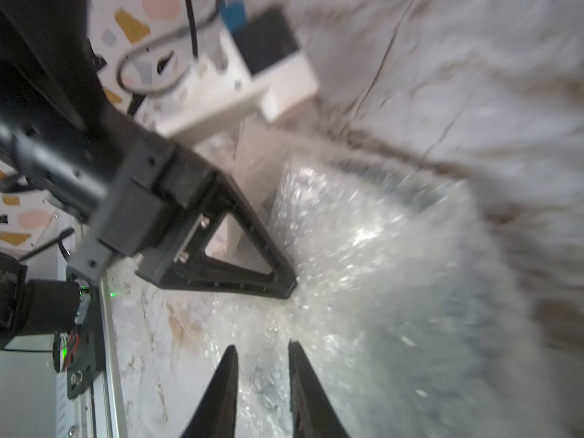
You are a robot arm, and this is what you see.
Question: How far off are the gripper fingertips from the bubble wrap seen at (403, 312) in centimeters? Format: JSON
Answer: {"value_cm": 8.1}

